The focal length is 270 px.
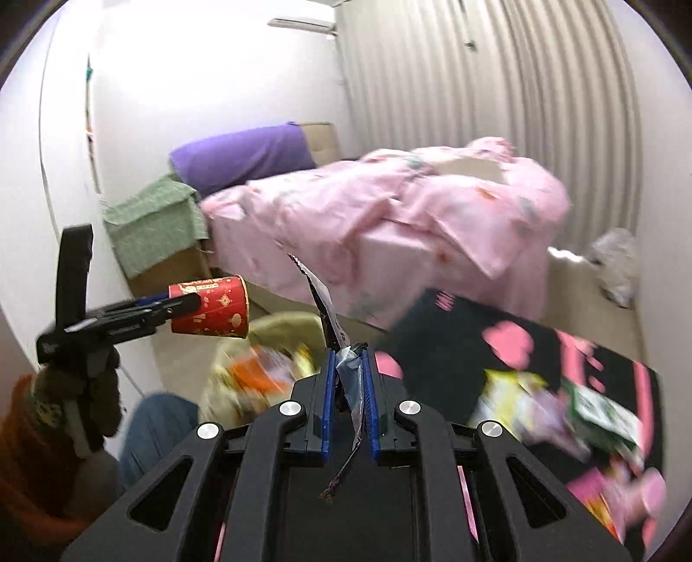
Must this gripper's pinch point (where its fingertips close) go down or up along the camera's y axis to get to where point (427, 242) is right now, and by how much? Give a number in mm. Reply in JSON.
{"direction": "up", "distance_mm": 137}

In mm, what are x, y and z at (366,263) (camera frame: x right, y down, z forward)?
(49, -67, 657)

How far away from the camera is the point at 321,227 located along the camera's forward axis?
25.13 inches

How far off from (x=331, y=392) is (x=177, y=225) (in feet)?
5.658

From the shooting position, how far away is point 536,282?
488 mm

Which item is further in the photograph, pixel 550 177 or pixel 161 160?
pixel 161 160

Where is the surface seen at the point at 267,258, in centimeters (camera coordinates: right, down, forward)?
(-32.9, -13.3, 107.1)

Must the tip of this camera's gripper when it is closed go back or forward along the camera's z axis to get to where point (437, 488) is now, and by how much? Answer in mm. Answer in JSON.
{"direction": "back", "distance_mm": 83}

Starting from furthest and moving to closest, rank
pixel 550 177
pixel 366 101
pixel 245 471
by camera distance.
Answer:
pixel 366 101
pixel 550 177
pixel 245 471

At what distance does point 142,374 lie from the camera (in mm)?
764

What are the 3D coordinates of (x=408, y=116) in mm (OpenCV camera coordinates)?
(570, -1629, 2071)

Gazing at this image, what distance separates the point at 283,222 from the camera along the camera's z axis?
2.224 ft

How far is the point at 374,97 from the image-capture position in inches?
85.17

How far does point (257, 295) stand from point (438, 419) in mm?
1400

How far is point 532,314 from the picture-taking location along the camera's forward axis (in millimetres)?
506

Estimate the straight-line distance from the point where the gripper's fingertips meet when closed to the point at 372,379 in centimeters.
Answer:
3.6

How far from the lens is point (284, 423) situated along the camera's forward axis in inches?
2.75

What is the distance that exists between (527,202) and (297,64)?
8.693 ft

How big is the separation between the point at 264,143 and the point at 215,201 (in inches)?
30.70

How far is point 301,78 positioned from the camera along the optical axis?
1.977 m

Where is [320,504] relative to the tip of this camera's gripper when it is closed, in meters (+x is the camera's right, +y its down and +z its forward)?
(-0.027, 0.171, 0.068)

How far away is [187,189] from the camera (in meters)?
1.356

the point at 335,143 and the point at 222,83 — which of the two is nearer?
the point at 222,83

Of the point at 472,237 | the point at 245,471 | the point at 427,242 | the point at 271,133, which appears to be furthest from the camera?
the point at 271,133

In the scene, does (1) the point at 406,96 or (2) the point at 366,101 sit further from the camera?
(2) the point at 366,101

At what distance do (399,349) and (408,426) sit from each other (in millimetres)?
301

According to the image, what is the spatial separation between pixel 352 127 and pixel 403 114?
0.687 metres
